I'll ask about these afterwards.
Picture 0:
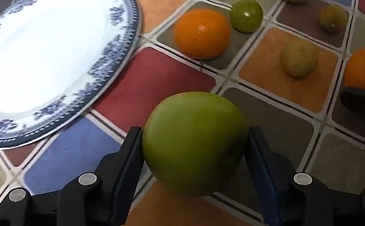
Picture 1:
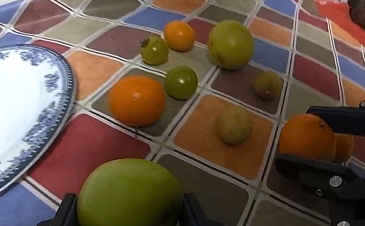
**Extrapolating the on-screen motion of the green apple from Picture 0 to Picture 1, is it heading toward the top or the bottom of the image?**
The bottom.

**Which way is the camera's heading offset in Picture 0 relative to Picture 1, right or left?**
Left.

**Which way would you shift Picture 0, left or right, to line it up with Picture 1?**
Left.

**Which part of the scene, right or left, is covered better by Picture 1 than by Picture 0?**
Right.

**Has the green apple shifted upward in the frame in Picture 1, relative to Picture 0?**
No.

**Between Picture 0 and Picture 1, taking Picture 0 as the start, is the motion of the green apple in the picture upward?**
No.

